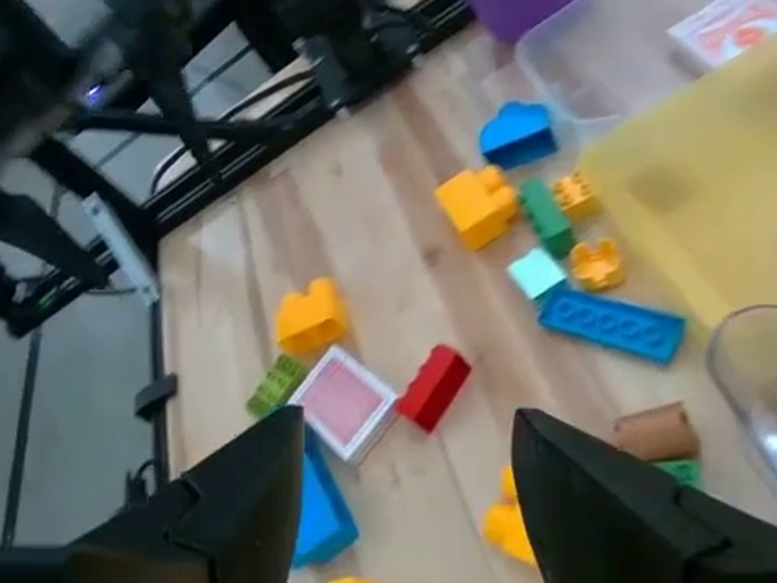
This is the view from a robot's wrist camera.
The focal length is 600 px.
### A person stands opposite the camera, facing it. Is 'reach right from the orange block at (477,195)' the right advice for getting the blue block at (636,329)?
No

### To approach the blue block at (636,329), should a gripper at the image's centre head right or left in the picture?
Right

